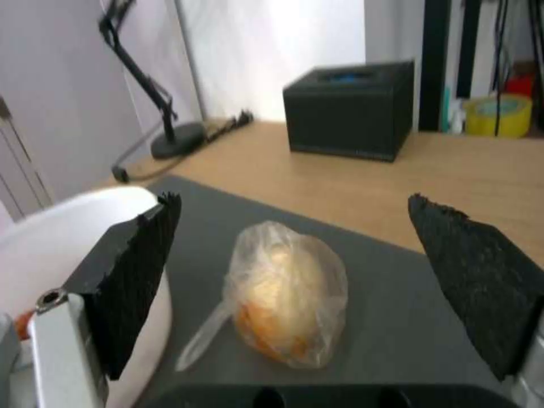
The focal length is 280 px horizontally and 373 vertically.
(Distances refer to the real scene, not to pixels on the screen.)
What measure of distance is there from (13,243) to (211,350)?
0.25m

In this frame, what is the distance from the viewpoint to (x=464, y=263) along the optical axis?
9.1 centimetres

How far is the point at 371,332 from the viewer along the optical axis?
10.18 inches

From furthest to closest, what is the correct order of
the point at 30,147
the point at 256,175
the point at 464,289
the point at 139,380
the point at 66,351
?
the point at 30,147, the point at 256,175, the point at 139,380, the point at 464,289, the point at 66,351

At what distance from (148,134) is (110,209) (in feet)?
2.73

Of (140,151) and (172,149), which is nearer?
(172,149)

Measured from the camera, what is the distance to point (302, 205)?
0.42 metres

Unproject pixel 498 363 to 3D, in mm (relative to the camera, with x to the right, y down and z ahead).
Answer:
(65, 34, 79)

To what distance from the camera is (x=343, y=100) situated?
1.474ft

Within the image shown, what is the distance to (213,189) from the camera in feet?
1.71

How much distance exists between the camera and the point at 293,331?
0.23m

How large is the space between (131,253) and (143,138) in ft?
3.77

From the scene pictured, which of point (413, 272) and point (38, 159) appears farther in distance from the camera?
point (38, 159)

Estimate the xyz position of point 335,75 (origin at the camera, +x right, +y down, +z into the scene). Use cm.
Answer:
(11.7, -18.2, 52.0)

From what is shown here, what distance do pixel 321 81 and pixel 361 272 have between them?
0.30 m

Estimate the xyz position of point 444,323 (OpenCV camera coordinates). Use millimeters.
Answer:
(155, 81, 249)

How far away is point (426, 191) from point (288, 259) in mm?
248

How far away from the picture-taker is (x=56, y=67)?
85.8 cm

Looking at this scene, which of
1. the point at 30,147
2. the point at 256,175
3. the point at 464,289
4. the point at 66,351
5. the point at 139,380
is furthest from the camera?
the point at 30,147

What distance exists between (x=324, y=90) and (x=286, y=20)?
210 mm

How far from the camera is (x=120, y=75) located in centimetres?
102.3

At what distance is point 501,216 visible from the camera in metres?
0.32

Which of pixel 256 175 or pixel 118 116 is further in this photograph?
pixel 118 116
